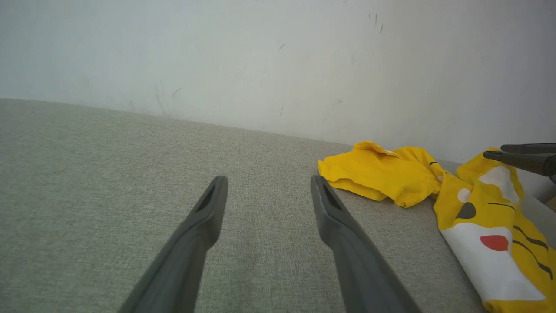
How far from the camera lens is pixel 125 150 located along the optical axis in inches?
9.20

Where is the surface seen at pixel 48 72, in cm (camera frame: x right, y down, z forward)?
(-44.7, -15.4, 40.0)

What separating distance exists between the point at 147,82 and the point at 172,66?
0.064m

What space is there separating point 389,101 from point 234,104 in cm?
35.0

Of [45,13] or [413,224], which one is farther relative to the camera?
[45,13]

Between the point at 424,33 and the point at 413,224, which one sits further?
the point at 424,33

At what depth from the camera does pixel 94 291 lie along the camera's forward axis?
0.120 meters

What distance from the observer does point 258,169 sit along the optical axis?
0.828 feet

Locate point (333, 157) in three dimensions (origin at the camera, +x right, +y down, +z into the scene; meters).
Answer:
(0.074, 0.009, 0.287)

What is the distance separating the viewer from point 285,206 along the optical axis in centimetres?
20.8

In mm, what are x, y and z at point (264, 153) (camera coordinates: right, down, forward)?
(-16, 3, 289)

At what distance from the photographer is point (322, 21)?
15.48 inches

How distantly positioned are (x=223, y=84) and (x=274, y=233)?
0.351 meters

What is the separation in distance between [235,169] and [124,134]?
0.493ft

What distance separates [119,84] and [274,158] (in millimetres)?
372

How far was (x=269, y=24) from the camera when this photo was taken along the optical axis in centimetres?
39.0

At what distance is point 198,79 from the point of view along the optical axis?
43.4cm

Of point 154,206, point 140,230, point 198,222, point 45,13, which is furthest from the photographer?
point 45,13

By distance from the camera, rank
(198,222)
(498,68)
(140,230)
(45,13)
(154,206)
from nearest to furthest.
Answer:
(198,222) → (140,230) → (154,206) → (45,13) → (498,68)

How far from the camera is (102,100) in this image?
44.0 centimetres

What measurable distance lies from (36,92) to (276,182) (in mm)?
546

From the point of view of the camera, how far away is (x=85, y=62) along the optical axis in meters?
0.398

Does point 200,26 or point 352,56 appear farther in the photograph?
point 352,56
